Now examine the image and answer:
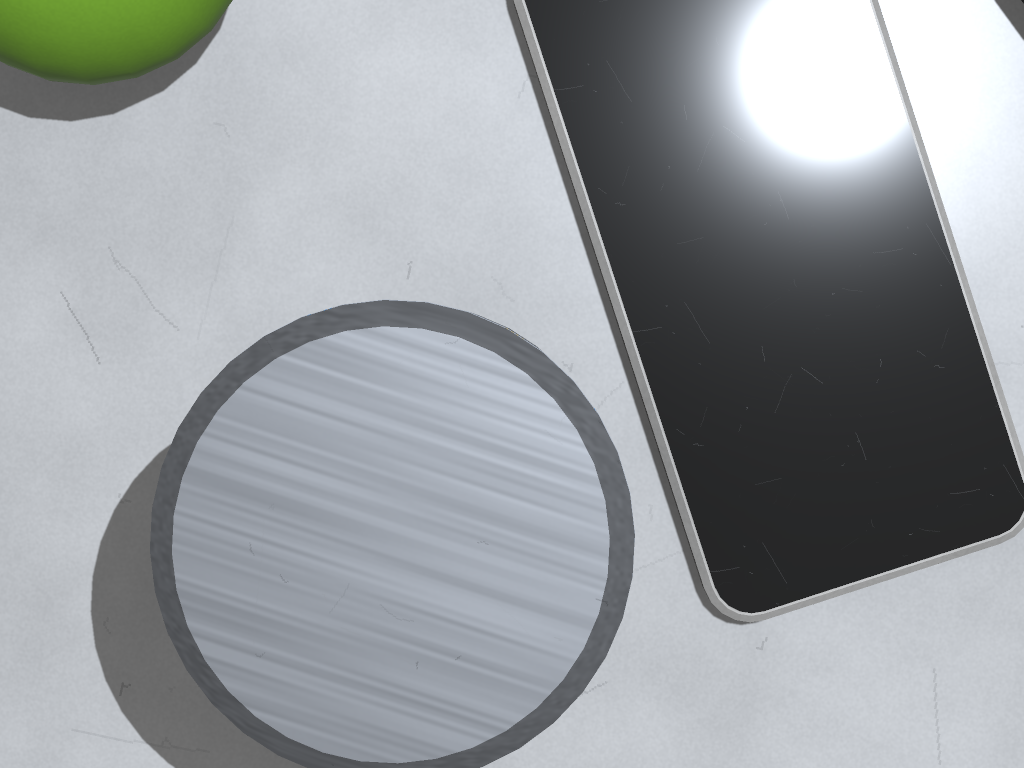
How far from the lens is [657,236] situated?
1.376 feet

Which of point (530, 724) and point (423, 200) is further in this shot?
point (423, 200)

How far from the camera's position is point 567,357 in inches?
16.86

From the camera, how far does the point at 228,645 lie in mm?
319

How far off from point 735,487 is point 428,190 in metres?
0.086

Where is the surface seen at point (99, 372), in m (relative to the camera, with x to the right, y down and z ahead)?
(-0.083, -0.002, 0.428)

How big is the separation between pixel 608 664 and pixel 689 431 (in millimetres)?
51

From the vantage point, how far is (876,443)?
0.420m

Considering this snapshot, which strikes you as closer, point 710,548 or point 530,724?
point 530,724

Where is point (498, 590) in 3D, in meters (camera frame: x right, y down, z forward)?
(-0.002, 0.031, 0.319)

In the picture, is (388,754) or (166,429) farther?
(166,429)

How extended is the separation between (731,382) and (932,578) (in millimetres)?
58

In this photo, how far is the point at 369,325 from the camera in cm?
31.8

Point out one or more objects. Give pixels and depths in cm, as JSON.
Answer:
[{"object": "can", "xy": [392, 539], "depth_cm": 31.9}]

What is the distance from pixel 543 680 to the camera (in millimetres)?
319

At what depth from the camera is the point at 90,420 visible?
0.429 metres

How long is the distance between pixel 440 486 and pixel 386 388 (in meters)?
0.017

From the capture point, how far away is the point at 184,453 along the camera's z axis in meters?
0.320
